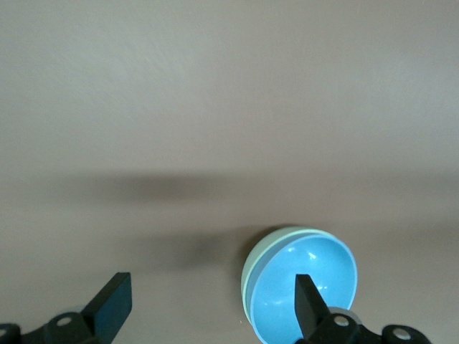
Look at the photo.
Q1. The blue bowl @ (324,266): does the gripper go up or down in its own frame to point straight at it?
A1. Down

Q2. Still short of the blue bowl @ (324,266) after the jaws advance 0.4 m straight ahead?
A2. Nope

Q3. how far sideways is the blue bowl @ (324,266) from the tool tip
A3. Right 0.126 m

